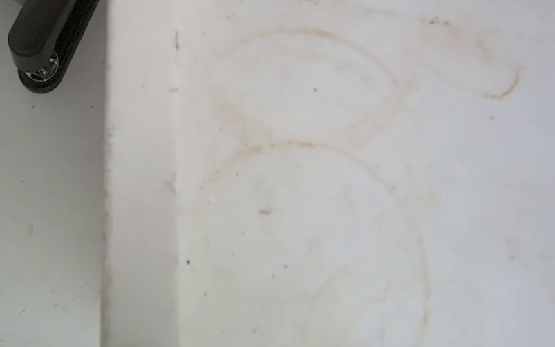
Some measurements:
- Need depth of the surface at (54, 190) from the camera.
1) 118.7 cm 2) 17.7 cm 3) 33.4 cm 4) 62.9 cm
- 3
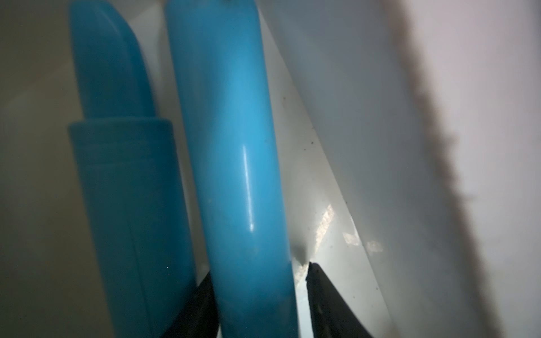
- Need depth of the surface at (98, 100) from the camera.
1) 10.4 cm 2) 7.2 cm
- 2
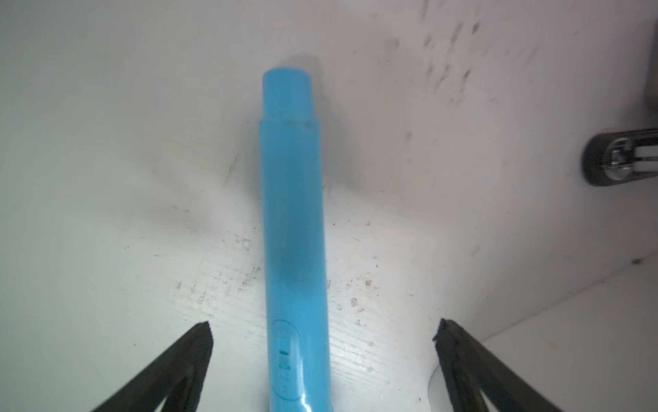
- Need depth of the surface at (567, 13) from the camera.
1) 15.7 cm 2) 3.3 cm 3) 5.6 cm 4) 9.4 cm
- 1
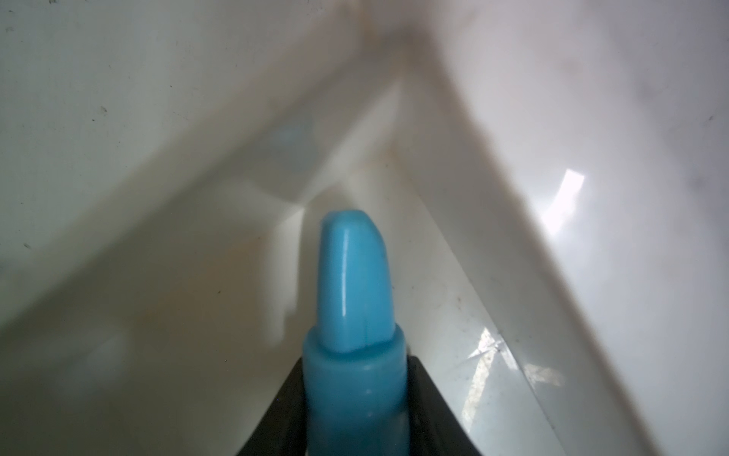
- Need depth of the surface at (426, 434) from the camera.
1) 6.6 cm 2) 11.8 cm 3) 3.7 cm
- 1
